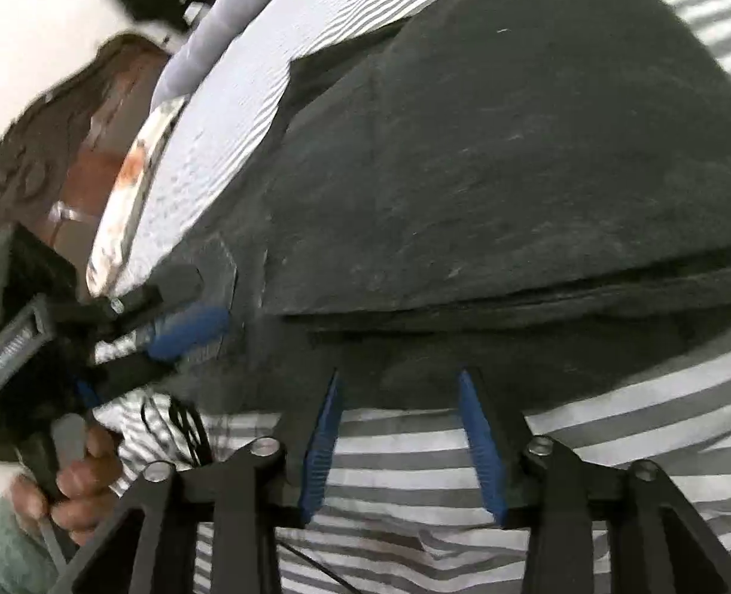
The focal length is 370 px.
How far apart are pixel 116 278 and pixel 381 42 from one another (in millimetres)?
1002

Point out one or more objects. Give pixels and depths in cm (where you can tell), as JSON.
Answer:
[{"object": "black cable", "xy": [350, 587]}, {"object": "brown headboard", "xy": [23, 163]}, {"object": "pants", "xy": [520, 163], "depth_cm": 11.7}]

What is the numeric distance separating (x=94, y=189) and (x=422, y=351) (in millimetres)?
1685

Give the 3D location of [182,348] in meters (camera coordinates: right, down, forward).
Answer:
(-0.116, 0.033, 0.211)

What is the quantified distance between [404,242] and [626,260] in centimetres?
8.7

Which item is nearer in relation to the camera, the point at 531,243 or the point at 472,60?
the point at 531,243

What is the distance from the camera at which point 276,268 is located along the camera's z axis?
21.3 cm

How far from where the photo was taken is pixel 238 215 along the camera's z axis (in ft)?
0.950

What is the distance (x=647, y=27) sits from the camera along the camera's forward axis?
8.4 centimetres

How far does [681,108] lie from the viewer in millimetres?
76

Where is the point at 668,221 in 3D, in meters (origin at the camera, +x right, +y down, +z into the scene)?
(0.088, -0.021, 0.079)

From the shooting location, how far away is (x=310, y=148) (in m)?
0.213

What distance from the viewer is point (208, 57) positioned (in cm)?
94.0

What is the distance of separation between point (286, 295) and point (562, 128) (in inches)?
6.14

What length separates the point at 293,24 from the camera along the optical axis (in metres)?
0.431

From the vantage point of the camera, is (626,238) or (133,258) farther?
(133,258)

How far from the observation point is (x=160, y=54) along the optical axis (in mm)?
1527

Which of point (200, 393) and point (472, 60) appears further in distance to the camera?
point (200, 393)
